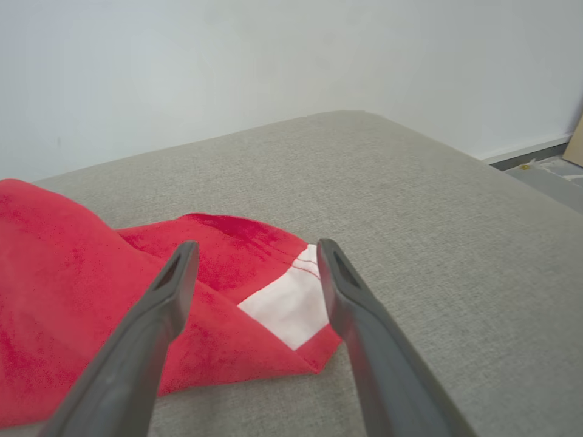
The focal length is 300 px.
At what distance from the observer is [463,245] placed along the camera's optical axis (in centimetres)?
20.5

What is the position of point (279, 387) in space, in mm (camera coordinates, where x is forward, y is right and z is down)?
(137, -6, 81)

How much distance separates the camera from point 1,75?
0.422 m

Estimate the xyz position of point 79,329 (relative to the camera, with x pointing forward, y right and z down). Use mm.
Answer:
(144, -111, 58)

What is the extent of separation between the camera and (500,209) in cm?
23.7

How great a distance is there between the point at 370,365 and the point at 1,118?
64.4cm

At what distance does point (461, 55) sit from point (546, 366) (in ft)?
2.387

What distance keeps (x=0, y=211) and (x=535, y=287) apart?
341 millimetres

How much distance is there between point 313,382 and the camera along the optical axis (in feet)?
0.452

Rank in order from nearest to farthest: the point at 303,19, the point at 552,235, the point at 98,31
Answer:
the point at 552,235 → the point at 98,31 → the point at 303,19

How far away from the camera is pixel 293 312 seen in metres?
0.167

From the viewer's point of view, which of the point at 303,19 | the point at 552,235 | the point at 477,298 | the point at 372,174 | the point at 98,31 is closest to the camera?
the point at 477,298

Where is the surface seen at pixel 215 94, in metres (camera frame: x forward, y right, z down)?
(0.548, -0.137, -0.223)

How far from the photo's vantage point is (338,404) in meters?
0.129

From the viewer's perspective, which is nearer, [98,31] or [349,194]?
[349,194]

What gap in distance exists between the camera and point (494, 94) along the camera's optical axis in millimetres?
773

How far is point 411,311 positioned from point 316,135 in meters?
0.263

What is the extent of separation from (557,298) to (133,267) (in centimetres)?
24.6

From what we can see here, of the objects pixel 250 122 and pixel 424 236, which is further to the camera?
pixel 250 122

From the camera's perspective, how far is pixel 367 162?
30.6cm

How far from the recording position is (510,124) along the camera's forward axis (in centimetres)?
84.3

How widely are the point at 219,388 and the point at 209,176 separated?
204mm
